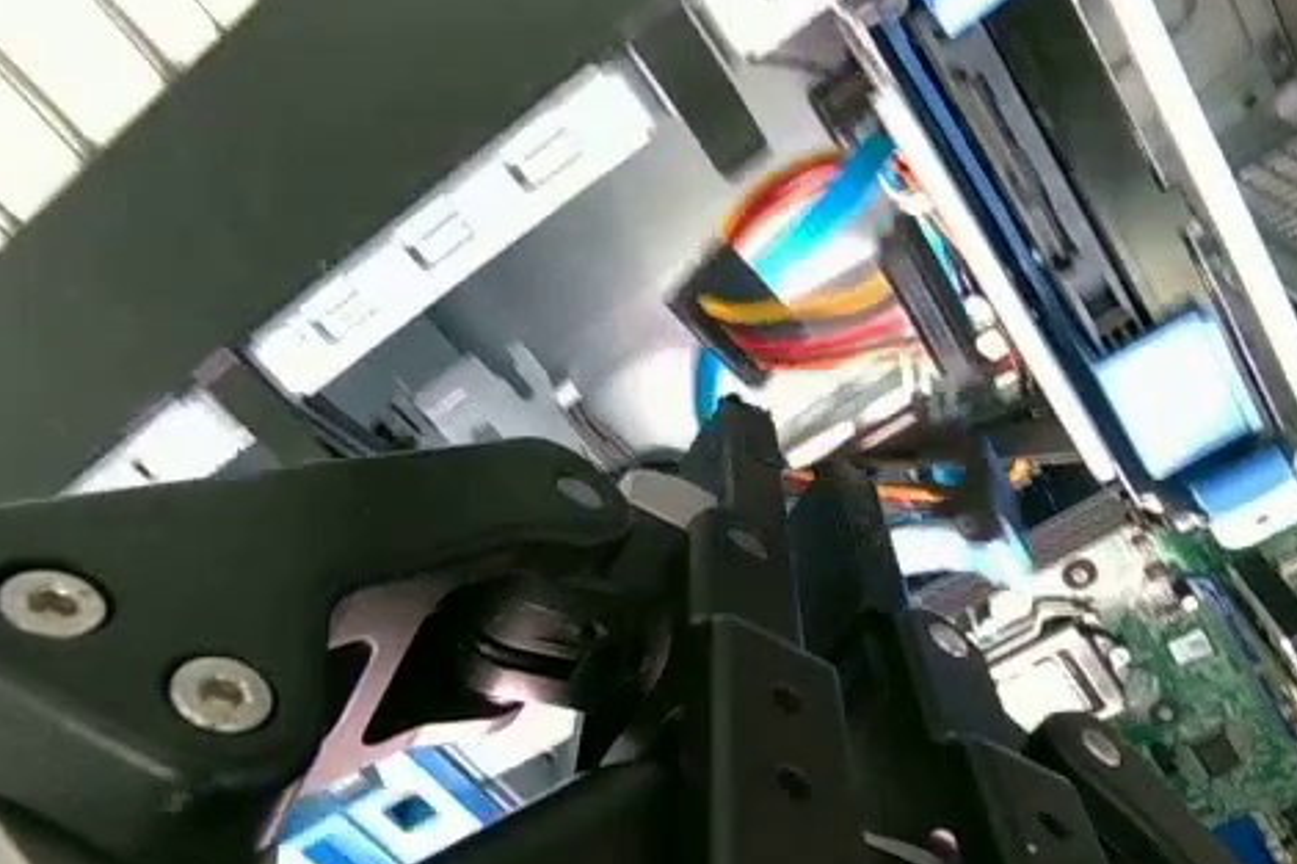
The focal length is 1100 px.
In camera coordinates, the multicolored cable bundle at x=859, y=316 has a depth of 171 mm.
